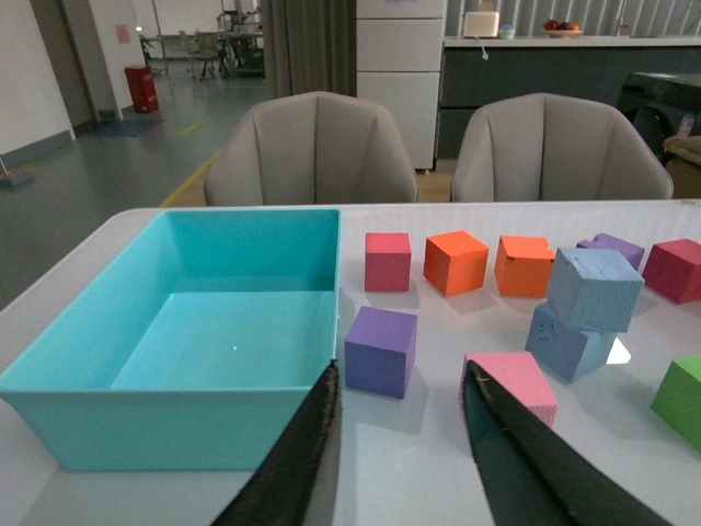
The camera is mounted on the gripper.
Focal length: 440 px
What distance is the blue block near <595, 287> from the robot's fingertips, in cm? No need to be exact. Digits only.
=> 35
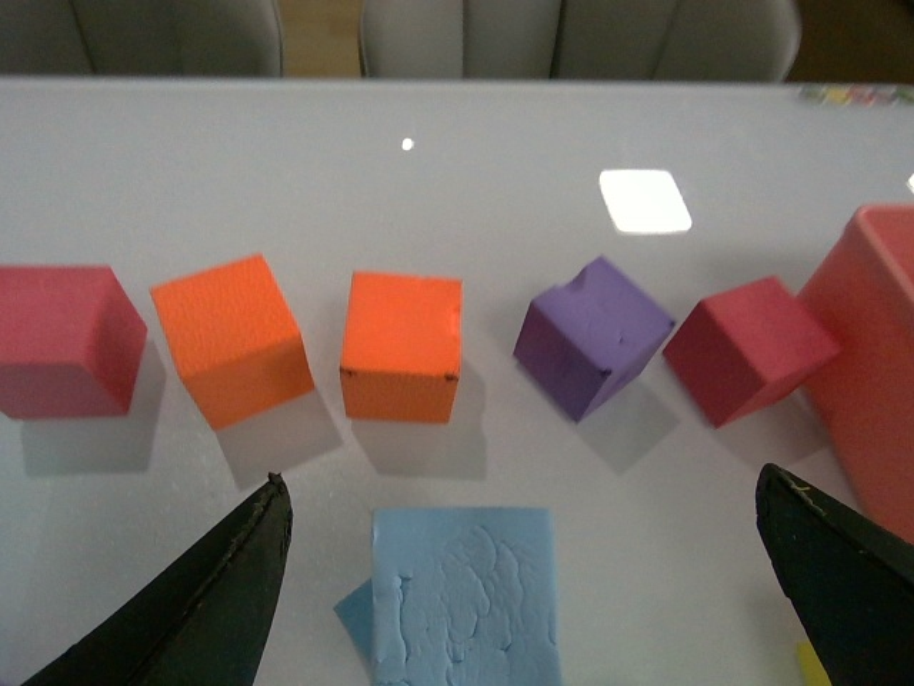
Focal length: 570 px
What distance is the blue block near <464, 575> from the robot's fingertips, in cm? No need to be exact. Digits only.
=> 9
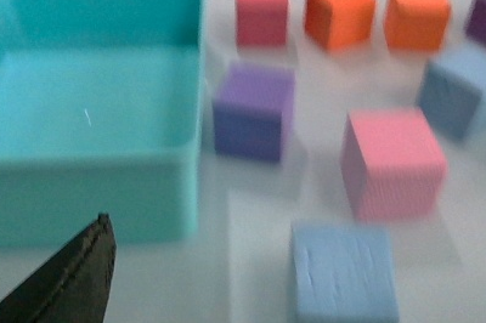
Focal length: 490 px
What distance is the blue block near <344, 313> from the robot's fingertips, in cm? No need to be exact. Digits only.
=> 18
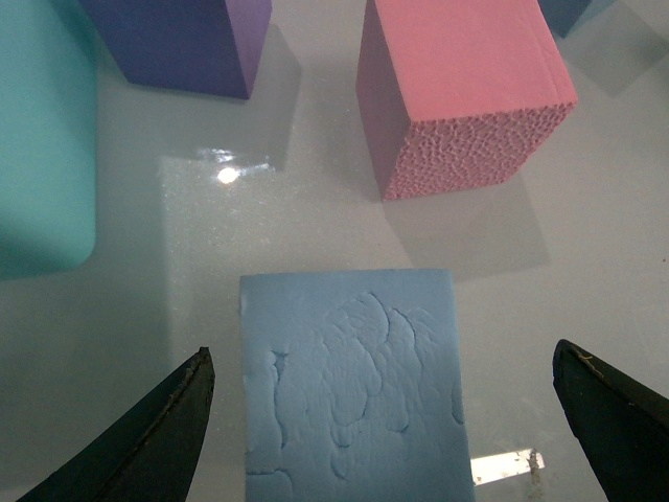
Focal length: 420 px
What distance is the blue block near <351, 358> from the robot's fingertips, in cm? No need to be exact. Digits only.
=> 1
